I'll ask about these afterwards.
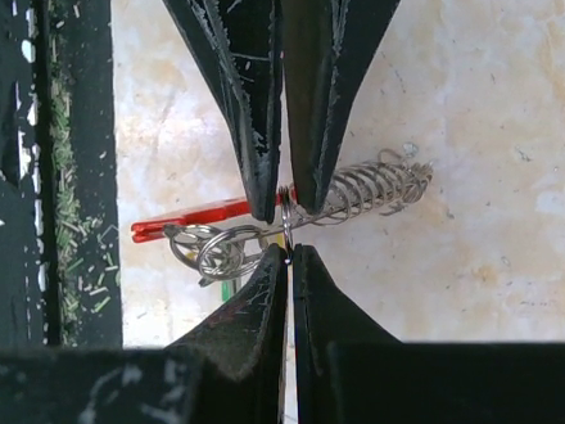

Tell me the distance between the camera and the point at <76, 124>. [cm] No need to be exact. 30 centimetres
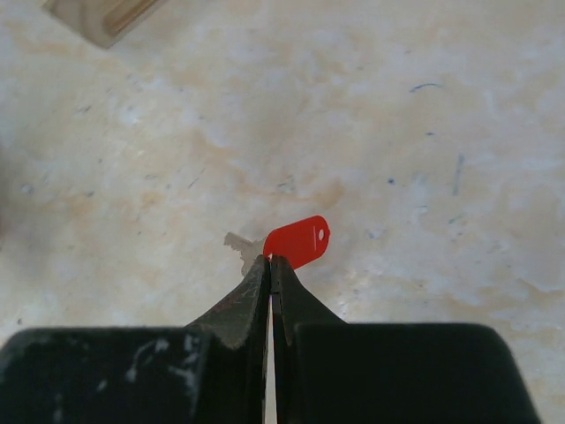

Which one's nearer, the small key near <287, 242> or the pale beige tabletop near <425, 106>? the small key
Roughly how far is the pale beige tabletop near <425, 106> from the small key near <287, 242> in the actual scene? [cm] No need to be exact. 12 centimetres
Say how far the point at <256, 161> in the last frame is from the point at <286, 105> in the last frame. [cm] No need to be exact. 4 centimetres
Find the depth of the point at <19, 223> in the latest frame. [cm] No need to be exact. 23 centimetres
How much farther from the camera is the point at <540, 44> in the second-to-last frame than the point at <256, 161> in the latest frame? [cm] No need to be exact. 6 centimetres
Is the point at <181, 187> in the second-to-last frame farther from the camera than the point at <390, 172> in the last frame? yes
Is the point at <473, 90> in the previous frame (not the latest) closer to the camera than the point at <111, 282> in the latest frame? no
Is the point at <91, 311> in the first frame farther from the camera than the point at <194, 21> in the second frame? yes
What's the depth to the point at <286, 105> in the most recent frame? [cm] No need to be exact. 21 centimetres
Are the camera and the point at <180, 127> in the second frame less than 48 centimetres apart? yes
